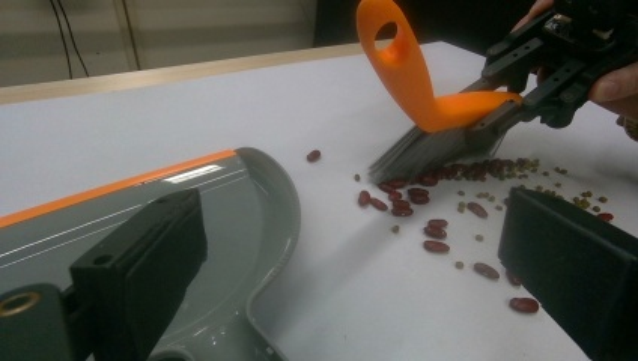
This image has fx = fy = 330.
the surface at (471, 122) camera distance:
23.6 centimeters.
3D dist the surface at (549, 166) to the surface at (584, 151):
7.4 centimeters.
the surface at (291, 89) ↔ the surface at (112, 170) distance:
21.5 centimeters.
